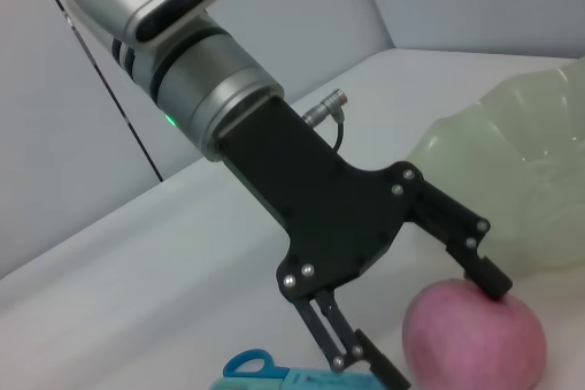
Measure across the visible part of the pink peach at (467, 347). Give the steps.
True size ≈ 6.7 cm
Opposite edges: (402, 347), (546, 347)
Size in pixels = 546 − 402 = 144 px
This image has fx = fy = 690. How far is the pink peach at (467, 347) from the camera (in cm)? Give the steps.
Depth = focal length × true size ÷ size in pixels = 690 × 6.7 ÷ 144 = 32.1 cm
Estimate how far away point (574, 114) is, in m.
0.501
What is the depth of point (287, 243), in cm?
58.0
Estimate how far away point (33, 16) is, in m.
0.797
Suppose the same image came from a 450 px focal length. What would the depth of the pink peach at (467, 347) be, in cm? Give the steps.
Depth = focal length × true size ÷ size in pixels = 450 × 6.7 ÷ 144 = 20.9 cm
